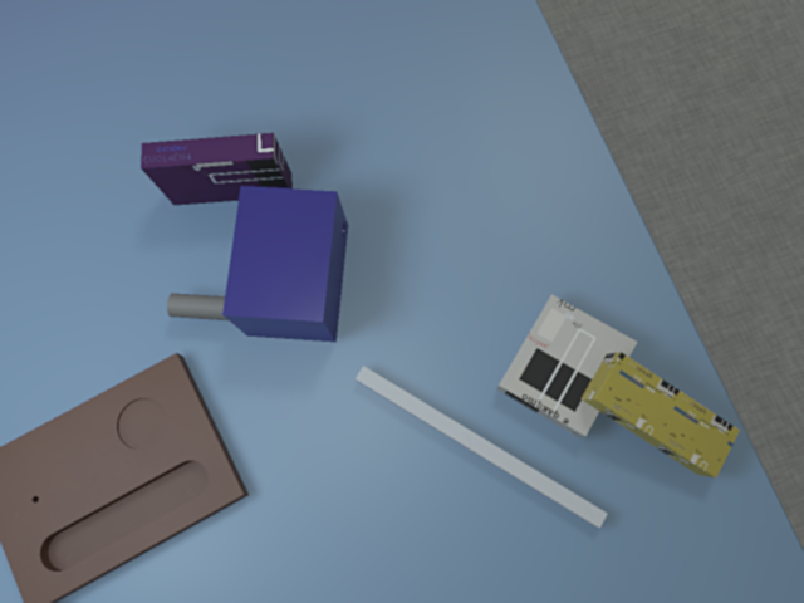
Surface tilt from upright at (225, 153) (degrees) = 89
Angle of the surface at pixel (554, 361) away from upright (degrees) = 90
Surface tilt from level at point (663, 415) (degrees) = 15
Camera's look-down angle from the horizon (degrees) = 75
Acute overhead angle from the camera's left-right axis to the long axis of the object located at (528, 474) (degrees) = 32
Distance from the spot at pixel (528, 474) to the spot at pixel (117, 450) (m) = 0.34
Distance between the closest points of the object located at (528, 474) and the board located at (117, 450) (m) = 0.12
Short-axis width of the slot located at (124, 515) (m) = 0.03
